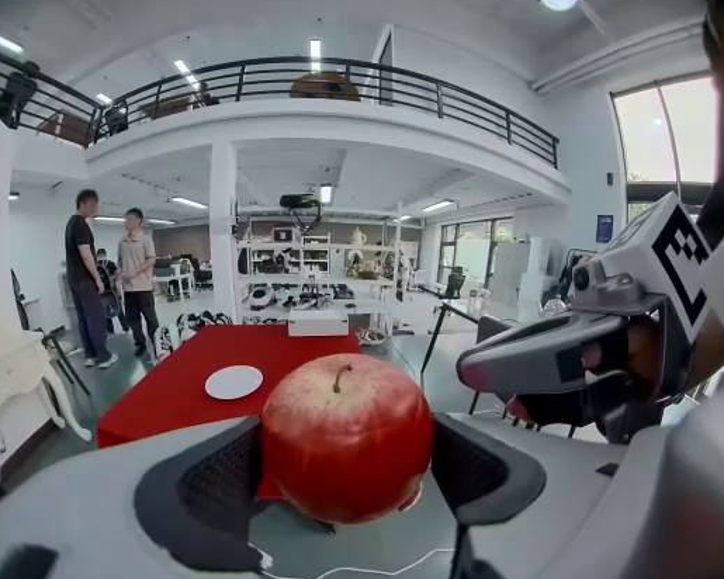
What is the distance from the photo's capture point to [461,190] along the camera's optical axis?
4384 millimetres

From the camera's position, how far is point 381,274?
2.886 metres

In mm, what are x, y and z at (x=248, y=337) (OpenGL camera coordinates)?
(-463, -191, -777)

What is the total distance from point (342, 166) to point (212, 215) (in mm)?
2092

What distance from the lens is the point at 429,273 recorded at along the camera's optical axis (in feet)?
19.195

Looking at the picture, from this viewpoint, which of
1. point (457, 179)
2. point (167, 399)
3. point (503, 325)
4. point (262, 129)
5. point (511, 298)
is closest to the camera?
point (167, 399)

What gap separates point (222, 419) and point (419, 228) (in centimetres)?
612.2

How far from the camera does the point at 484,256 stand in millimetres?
5304

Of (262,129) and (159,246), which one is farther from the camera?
(159,246)

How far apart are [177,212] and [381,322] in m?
6.549

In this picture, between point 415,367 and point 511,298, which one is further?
point 511,298

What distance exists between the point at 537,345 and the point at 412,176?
458.3cm

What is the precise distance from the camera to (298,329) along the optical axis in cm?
81.9

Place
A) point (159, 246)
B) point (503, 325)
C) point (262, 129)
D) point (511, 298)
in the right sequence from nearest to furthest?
point (503, 325)
point (262, 129)
point (511, 298)
point (159, 246)

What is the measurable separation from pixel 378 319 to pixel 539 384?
3212 mm

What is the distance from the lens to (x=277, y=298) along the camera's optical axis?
2900 mm

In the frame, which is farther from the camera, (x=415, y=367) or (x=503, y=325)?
(x=415, y=367)

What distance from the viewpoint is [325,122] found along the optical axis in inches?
82.71

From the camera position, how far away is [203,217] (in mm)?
5207

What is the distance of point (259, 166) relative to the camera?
3.347 m

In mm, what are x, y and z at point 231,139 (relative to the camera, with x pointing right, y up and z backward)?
(-1430, 1746, -1928)

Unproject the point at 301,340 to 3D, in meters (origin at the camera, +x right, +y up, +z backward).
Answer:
(-0.237, -0.200, -0.794)

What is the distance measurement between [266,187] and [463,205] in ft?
16.876
